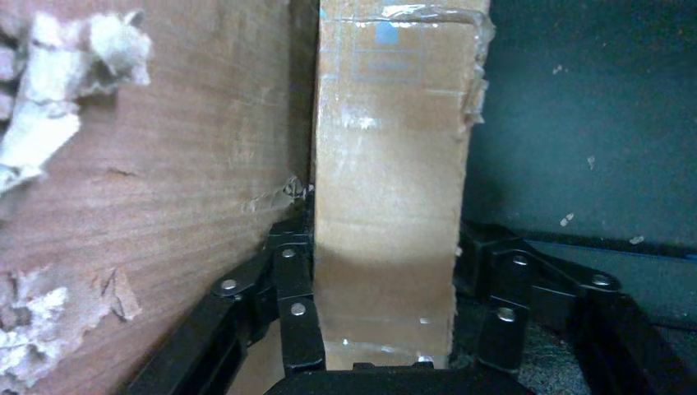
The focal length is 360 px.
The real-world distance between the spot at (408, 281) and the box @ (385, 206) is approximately 2.7 centimeters.
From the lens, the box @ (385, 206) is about 12.0 centimeters away.
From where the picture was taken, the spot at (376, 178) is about 11.9 centimeters away.
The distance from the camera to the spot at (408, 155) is 11.6 centimeters.
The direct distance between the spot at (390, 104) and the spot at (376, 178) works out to 2.4 centimeters.
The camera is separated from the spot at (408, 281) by 12.4 centimeters.
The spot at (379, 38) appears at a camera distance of 11.1 centimeters.
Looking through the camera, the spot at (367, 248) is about 12.3 centimeters away.
